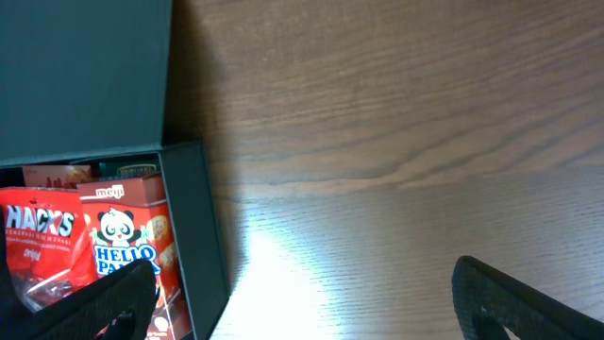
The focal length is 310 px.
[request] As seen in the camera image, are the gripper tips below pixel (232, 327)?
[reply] nope
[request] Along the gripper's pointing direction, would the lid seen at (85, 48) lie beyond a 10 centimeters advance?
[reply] yep
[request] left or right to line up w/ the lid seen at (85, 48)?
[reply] left
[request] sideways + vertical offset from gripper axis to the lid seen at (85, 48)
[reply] left 18.7 centimeters and up 5.7 centimeters
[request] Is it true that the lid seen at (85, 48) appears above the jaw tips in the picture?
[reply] yep
